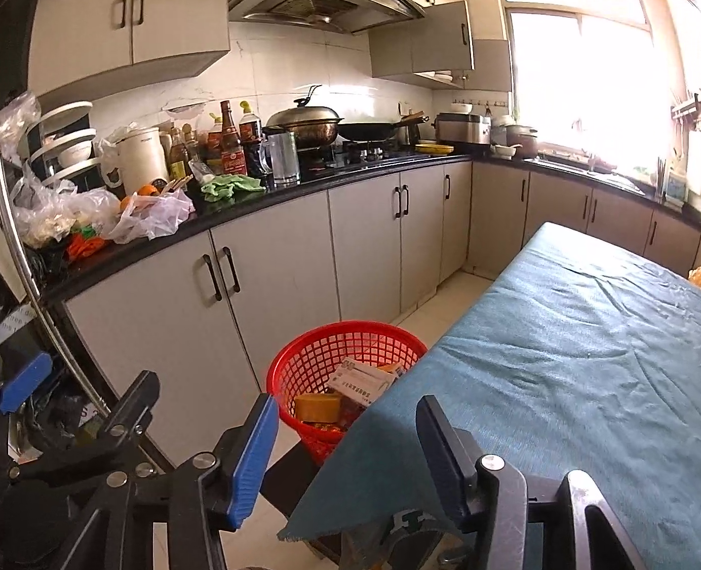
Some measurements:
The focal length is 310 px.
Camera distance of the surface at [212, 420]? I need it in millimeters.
Its depth is about 830 millimeters.
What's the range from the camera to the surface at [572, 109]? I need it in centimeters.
The camera is 144.9 centimeters from the surface at [572, 109].
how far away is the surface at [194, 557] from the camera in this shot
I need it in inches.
Estimated at 1.5 inches.
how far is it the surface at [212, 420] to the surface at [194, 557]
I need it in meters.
That's roughly 0.955 meters.
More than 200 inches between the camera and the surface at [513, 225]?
Nope
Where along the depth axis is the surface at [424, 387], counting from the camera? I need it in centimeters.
Close to 25.2 centimeters.
